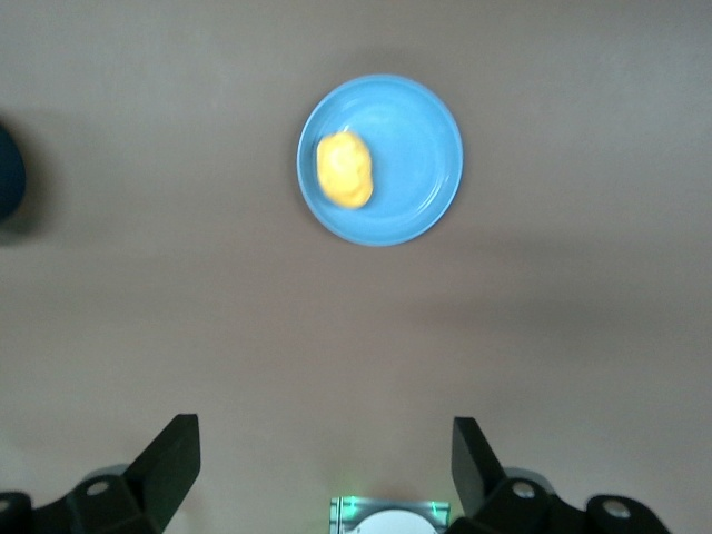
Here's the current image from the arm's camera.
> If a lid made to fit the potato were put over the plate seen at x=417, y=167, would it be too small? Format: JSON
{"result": "yes"}
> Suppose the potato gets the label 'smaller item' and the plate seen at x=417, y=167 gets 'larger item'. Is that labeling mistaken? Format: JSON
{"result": "no"}
